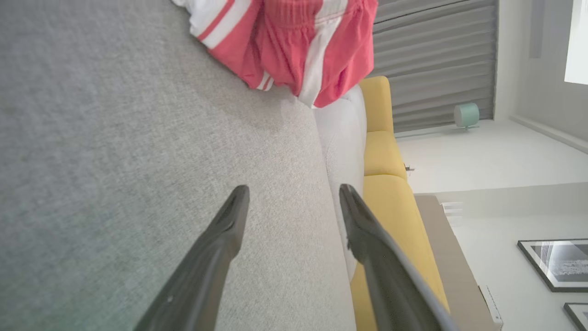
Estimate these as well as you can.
[INFO] camera depth of pixel (x=238, y=150): 0.17 m
[INFO] distance from pixel (x=238, y=150) to pixel (x=403, y=23): 3.78 m
[INFO] pixel (x=422, y=115) observed depth: 3.40 m
[INFO] pixel (x=324, y=193) depth (from camera): 0.37 m
[INFO] real distance pixel (x=324, y=193) to pixel (x=522, y=120): 3.82 m
[INFO] measured depth of pixel (x=438, y=254): 1.31 m
[INFO] pixel (x=522, y=120) camera range: 2.75 m
